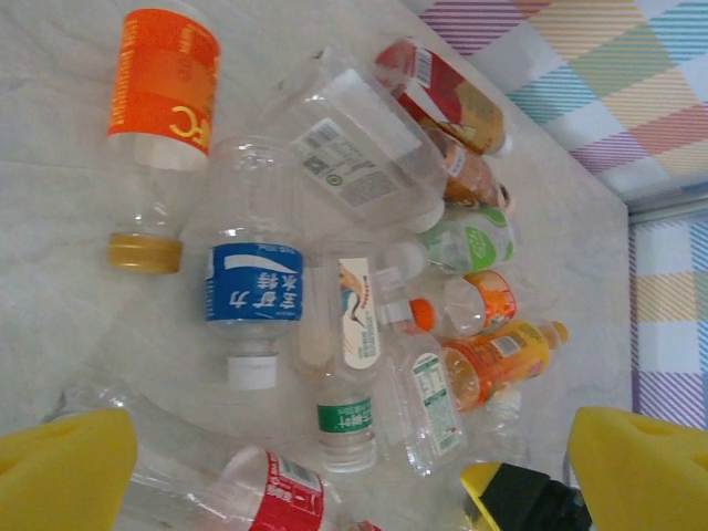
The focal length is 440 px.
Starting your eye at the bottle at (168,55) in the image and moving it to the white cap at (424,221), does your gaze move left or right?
right
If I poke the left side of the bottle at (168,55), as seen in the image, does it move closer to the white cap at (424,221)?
yes
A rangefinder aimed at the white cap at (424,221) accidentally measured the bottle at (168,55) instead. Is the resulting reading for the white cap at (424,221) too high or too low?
too low
